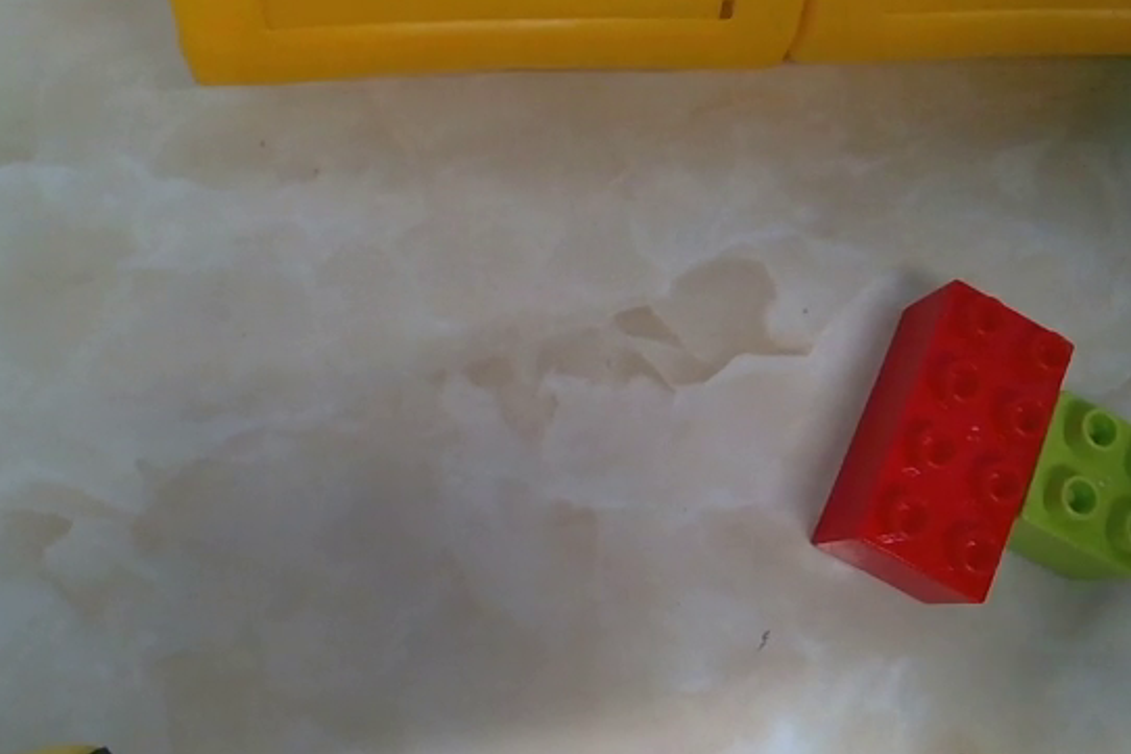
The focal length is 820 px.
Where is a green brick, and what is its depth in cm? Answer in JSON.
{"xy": [1092, 516], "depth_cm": 17.3}
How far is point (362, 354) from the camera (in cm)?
17.6
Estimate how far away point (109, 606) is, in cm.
16.1
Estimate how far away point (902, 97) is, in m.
0.20
